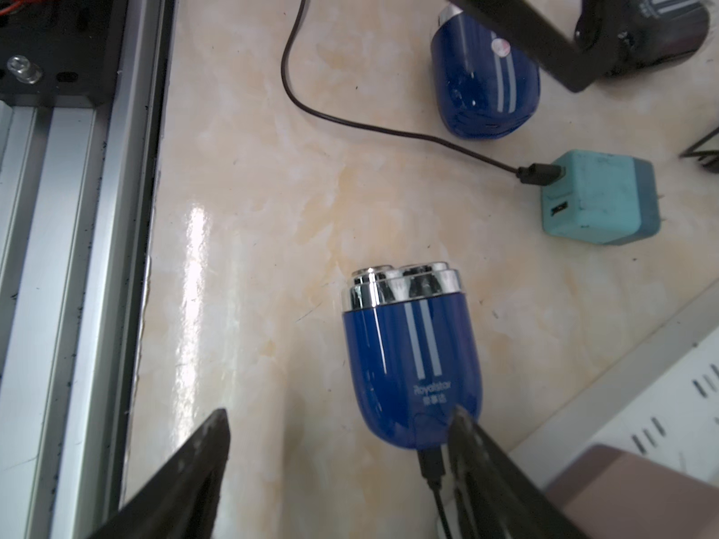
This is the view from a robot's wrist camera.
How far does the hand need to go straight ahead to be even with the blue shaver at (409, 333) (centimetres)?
3.2
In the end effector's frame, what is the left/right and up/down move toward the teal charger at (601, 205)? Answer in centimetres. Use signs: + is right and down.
[13.1, -4.3]
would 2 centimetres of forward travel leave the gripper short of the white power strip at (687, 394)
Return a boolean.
True
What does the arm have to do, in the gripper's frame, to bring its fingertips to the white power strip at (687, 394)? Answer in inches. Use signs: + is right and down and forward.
[6.2, 1.0, 1.4]
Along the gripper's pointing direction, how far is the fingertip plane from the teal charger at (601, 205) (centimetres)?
8.5
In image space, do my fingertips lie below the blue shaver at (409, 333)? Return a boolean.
True
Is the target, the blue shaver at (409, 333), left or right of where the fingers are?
right
